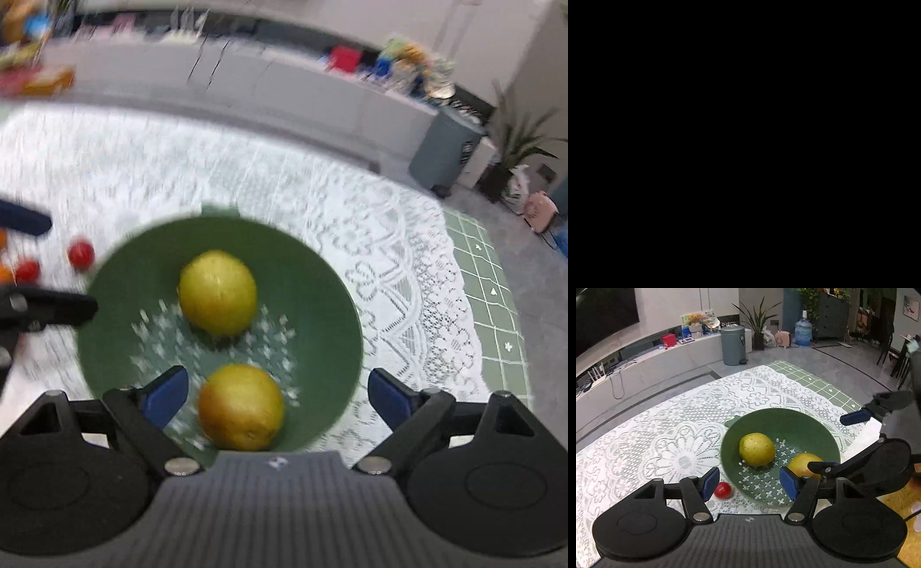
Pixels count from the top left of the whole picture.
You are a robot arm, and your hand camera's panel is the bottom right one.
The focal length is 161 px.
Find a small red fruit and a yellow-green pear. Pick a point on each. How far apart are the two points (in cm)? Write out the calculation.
Small red fruit: at (723, 489), depth ≈ 26.4 cm
Yellow-green pear: at (756, 449), depth ≈ 27.9 cm
Gap in the image plane ≈ 9.1 cm
Depth gap = 27.9 - 26.4 = 1.5 cm
Distance = √(gap in the image plane² + depth gap²) = √(9.1² + 1.5²) = 9.2 cm
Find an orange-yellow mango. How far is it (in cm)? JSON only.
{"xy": [800, 462], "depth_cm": 25.8}
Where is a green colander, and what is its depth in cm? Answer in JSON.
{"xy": [824, 434], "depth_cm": 27.9}
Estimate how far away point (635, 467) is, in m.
0.313
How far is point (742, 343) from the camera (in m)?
1.448
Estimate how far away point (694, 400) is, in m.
0.481
